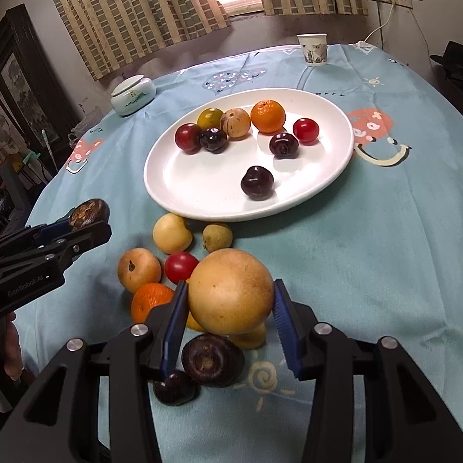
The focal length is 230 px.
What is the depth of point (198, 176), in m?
0.271
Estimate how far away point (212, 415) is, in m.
0.124
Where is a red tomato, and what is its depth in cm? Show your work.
Location: (181, 266)
Edges: (169, 281), (188, 252)
Apparent size = √((188 - 169)² + (281 - 252)²) = 35 px
Physical size ≈ 2.9 cm
Distance = focal length × physical size / apparent size = 230 × 2.9 / 35 = 19.1 cm
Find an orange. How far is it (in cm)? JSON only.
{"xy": [267, 116], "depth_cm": 25.8}
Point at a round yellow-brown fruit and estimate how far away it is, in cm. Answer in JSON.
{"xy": [232, 292], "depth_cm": 10.1}
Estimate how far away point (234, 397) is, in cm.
13.1
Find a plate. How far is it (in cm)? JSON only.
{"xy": [198, 185], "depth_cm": 26.3}
